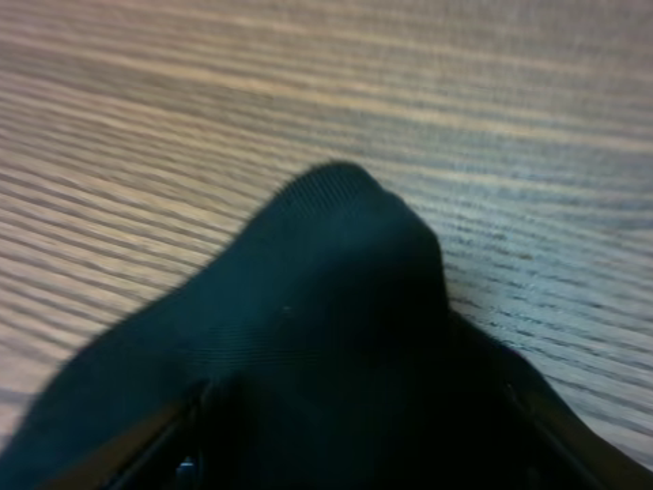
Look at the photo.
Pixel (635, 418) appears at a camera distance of 4 inches.
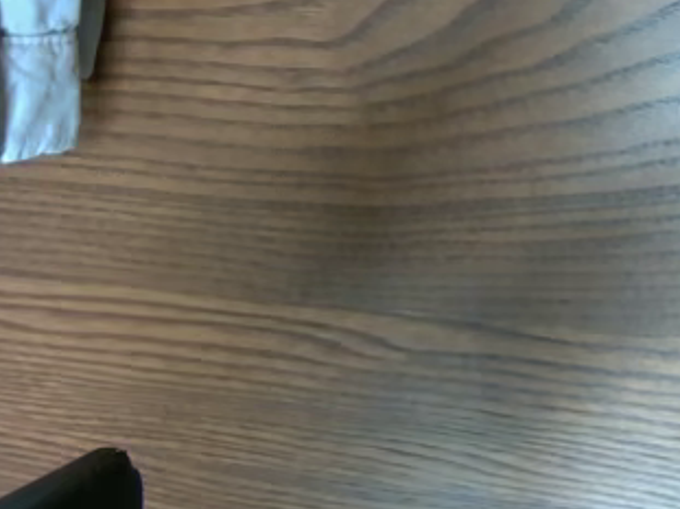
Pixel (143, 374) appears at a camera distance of 12 inches.
